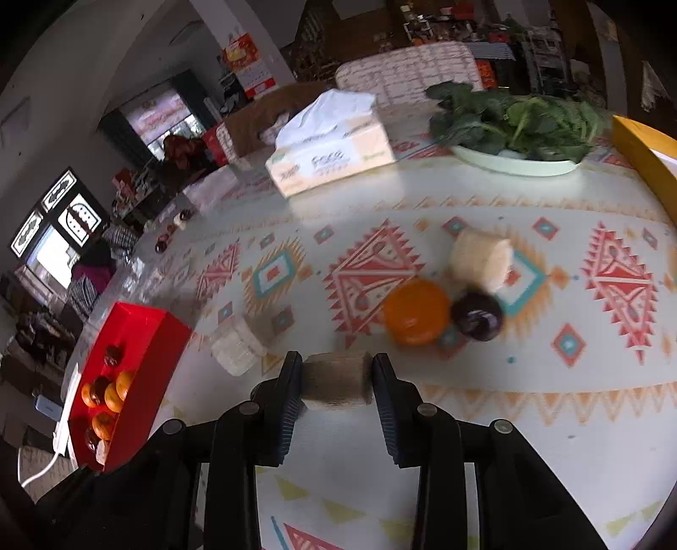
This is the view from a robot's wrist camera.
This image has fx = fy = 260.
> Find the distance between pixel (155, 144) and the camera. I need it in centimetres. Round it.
400 centimetres
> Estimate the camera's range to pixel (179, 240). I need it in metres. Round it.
0.42 metres
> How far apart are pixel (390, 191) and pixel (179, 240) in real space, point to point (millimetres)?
397 millimetres
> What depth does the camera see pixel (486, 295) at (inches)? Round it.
4 inches
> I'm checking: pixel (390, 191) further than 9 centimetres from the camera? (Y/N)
Y
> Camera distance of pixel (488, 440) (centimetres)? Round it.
6 centimetres
